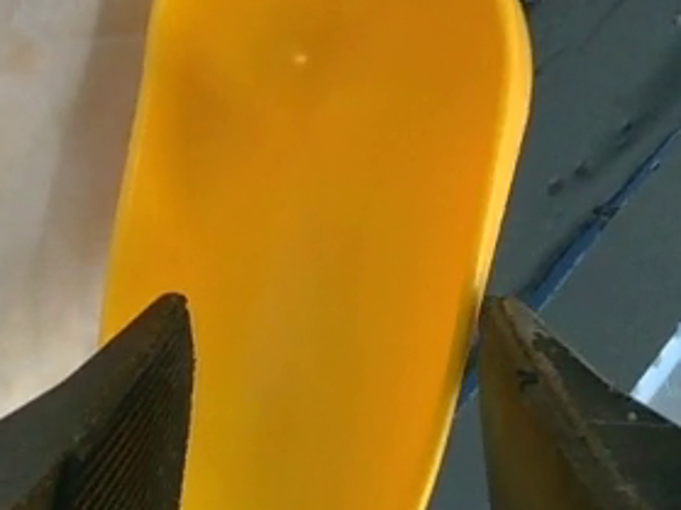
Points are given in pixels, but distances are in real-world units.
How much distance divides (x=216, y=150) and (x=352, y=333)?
36 mm

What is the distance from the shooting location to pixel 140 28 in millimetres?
173

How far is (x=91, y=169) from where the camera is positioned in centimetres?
17.7

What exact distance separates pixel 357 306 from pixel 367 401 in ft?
0.05

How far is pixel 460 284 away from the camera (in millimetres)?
152

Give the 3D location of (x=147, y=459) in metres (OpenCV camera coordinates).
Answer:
(-0.020, 0.021, 0.111)

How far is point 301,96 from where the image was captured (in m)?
0.16

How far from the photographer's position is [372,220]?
0.520ft

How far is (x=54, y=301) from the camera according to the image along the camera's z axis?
0.594 ft

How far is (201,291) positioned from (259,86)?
1.31 inches

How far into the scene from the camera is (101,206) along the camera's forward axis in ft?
0.59

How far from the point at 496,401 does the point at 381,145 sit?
47mm

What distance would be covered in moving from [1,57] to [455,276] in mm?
77

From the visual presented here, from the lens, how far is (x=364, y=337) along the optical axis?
16.0 cm

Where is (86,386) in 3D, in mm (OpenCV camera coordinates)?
(-26, 13, 109)

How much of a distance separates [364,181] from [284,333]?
26mm

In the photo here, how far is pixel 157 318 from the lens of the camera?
13.4cm

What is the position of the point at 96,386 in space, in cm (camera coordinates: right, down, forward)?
(-2.5, 1.3, 10.9)
